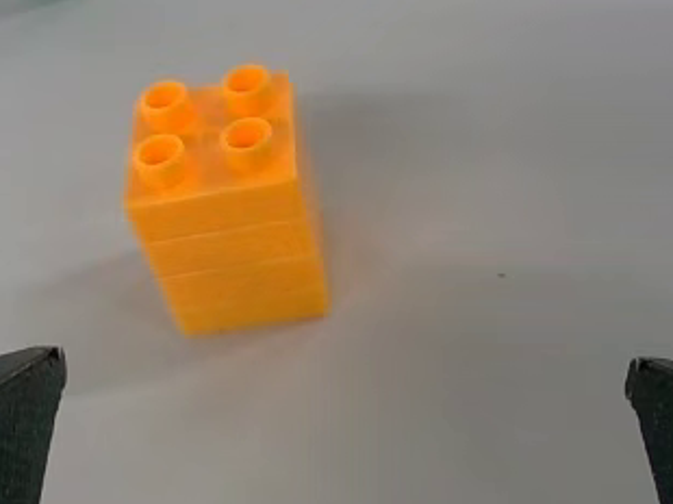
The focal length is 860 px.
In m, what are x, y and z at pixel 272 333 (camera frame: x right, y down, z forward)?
(-0.013, 0.017, 0.177)

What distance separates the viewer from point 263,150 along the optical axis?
156 mm

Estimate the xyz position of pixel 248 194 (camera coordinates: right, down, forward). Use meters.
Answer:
(-0.016, -0.010, 0.156)

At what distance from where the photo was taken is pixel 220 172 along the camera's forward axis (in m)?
0.16

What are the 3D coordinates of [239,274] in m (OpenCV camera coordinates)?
(-0.019, 0.005, 0.169)

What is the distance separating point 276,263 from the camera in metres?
0.17

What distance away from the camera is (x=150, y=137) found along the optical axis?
0.555ft

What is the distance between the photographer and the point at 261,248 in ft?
0.54

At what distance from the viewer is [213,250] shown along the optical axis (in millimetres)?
165

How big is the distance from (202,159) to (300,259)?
0.03 meters

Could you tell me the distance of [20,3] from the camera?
299 millimetres

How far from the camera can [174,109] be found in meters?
0.17

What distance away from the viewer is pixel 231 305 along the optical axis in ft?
0.57
